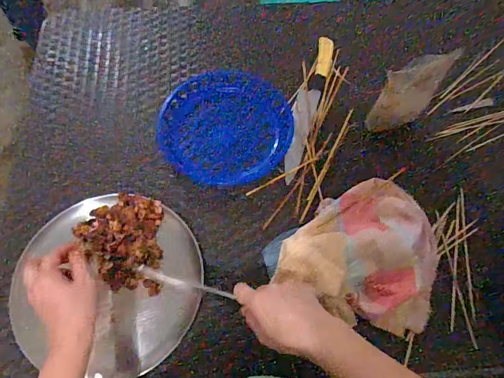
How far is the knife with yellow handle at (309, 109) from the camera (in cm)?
70.4
